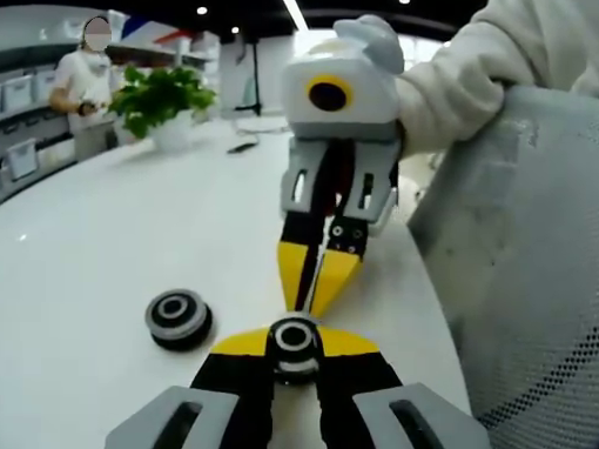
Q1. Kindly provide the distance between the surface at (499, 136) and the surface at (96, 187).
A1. 71.3 cm.

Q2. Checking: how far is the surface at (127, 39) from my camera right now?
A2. 202.6 cm.

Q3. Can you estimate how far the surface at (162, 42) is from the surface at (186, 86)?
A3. 332.7 cm.

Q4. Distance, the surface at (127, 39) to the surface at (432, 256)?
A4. 390.6 cm.

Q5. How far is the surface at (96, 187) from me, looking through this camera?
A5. 43.1 cm.

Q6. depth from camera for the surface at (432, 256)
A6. 24.9 cm.

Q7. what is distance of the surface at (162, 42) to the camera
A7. 248.6 cm.

